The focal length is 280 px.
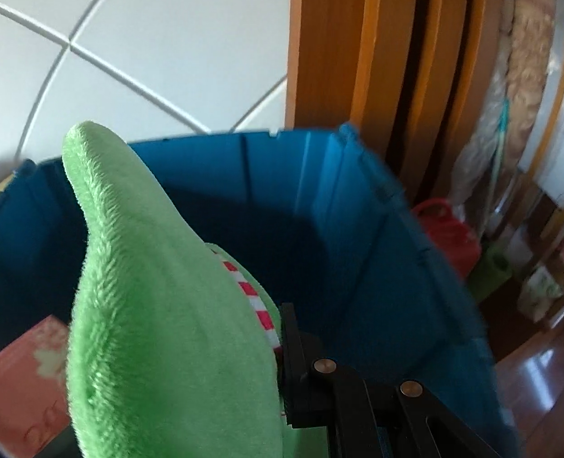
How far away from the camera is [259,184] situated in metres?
0.33

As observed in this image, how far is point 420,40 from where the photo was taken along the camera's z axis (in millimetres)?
413

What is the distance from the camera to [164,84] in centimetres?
47.8

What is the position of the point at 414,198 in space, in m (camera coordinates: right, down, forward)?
(0.360, -0.084, 0.698)

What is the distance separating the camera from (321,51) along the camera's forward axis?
16.50 inches

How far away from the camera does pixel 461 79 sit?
0.48 metres

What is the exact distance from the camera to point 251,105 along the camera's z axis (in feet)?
1.86

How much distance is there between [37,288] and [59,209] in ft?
0.38

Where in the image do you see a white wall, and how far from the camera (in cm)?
[127, 19], 35.8 cm

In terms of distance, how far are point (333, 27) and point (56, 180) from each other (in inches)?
19.34

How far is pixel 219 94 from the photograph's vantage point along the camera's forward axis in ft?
1.74

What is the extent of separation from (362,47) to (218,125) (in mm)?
345

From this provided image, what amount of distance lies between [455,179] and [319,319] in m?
0.60

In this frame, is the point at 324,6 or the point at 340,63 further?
the point at 340,63

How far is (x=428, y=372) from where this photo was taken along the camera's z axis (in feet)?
0.45

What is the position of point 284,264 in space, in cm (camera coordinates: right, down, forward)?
(0.4, 5.3, 41.9)

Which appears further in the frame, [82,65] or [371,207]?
[82,65]

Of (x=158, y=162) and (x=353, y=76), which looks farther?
(x=353, y=76)
